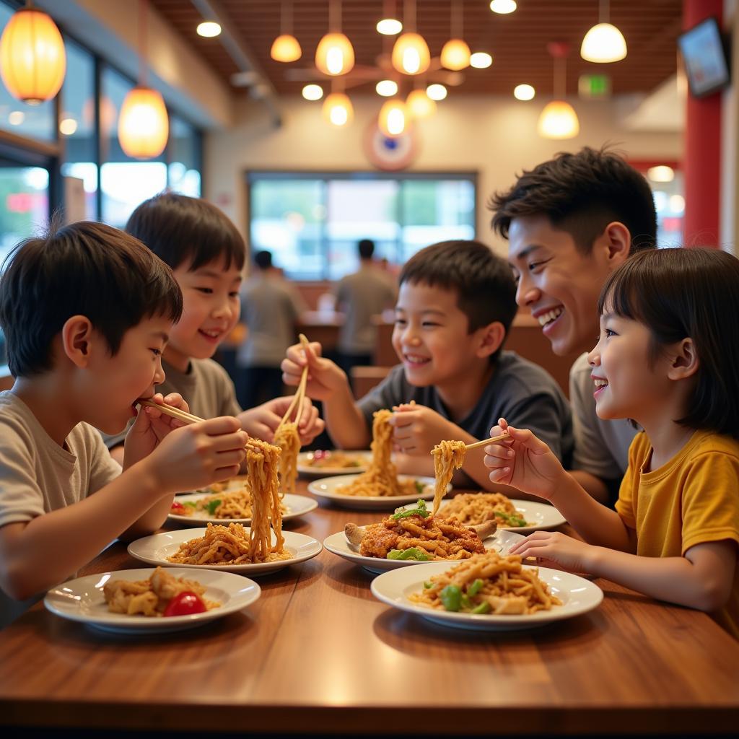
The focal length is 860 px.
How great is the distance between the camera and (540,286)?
2184mm

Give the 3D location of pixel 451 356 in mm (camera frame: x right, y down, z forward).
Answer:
(232, -38, 2424)

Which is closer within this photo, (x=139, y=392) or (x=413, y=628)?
(x=413, y=628)

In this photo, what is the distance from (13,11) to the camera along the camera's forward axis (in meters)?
5.30

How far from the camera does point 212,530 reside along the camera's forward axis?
4.75 feet

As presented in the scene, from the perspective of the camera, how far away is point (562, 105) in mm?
8227

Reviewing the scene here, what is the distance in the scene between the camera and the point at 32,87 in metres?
4.26

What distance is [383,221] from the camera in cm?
1154

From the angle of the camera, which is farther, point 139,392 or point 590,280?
point 590,280

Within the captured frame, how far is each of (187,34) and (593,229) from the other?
7255 millimetres

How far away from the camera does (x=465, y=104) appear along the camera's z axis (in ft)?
36.9

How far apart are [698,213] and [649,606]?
5712 millimetres

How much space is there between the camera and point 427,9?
24.1ft

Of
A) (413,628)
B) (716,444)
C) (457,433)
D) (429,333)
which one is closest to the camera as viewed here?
(413,628)

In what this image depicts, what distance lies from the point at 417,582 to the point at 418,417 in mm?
741

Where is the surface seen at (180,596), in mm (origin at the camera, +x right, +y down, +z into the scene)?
(-251, 302, 1141)

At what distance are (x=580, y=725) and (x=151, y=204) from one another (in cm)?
185

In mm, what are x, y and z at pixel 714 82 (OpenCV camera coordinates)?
(2427, -2016, 6023)

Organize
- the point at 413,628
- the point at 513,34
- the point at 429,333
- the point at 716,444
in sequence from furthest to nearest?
the point at 513,34, the point at 429,333, the point at 716,444, the point at 413,628

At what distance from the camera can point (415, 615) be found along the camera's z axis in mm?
1210

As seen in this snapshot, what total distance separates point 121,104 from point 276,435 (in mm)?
6951

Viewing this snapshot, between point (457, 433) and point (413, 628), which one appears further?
point (457, 433)

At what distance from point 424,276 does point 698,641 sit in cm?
152
